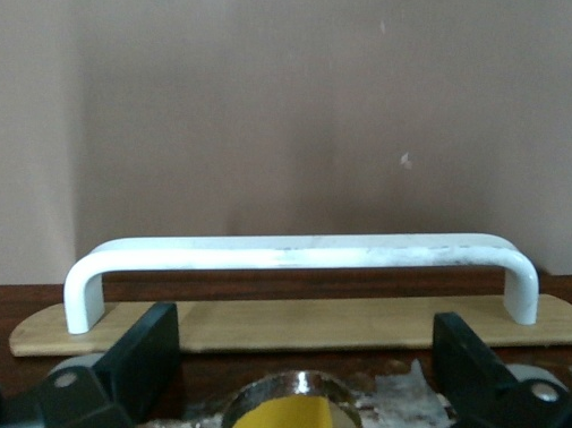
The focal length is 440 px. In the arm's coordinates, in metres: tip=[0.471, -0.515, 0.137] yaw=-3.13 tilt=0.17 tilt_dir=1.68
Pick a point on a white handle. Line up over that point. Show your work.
White handle: pixel (299, 251)
Going straight down, the gripper lands at: (316, 197)
Offset right in the image ≈ -0.003 m
Offset up in the image ≈ 0.022 m (as if seen from straight overhead; perspective puts the point's pixel below the landing spot)
Image right, in the arm's axes = (cos(yaw), sin(yaw)) = (cos(-3.13), sin(-3.13)) = (-1.000, -0.012)
Image up, in the arm's axes = (-sin(yaw), cos(yaw)) = (0.012, -1.000)
Move = offset right × image right + offset up × image up = -0.003 × (-1.000, -0.012) + 0.022 × (0.012, -1.000) = (0.003, -0.022) m
Goal = tip + move = (0.471, -0.515) + (0.003, -0.022) = (0.474, -0.537) m
Distance to move = √(0.003² + (-0.022)²) = 0.022 m
Lined up before moving (within 0.02 m)? 0.022 ≥ 0.02, so no
